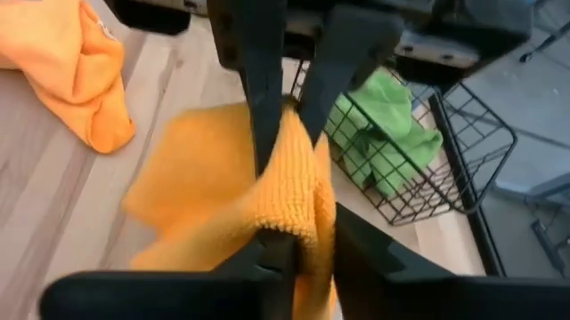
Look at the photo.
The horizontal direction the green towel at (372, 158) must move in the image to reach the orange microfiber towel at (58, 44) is left.
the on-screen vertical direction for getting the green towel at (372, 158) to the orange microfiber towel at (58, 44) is up
